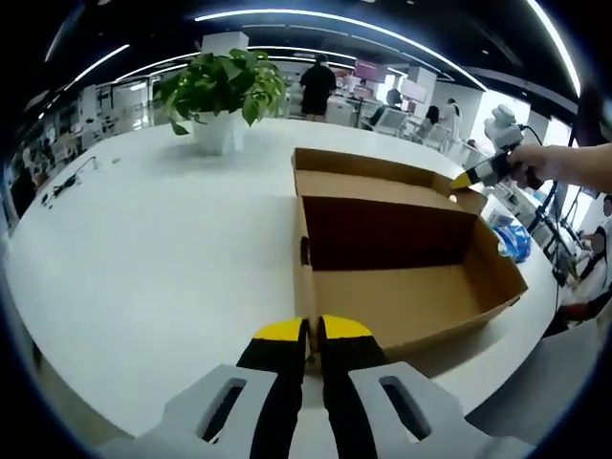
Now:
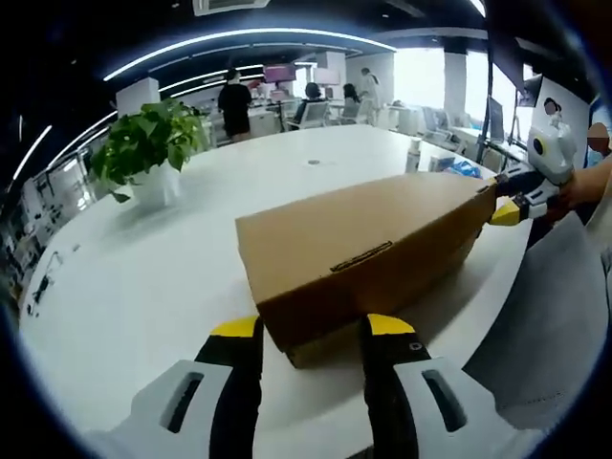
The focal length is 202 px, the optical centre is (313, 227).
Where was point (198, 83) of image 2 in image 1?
[287, 54]
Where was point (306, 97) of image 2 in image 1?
[386, 102]
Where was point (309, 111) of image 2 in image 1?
[386, 117]
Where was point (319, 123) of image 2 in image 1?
[393, 133]
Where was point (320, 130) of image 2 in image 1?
[392, 139]
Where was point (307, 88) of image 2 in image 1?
[388, 93]
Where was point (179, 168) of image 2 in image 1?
[250, 123]
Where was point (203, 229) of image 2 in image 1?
[252, 191]
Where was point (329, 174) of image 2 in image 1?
hidden
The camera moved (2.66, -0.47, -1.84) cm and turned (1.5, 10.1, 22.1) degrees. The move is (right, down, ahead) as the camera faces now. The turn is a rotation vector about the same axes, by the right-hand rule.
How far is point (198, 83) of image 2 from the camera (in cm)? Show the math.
In image 1: (287, 54)
Lens distortion: too large to triangulate
Depth ≈ 431.8 cm
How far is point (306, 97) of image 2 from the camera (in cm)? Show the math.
In image 1: (386, 102)
Lens distortion: too large to triangulate
Depth ≈ 223.7 cm
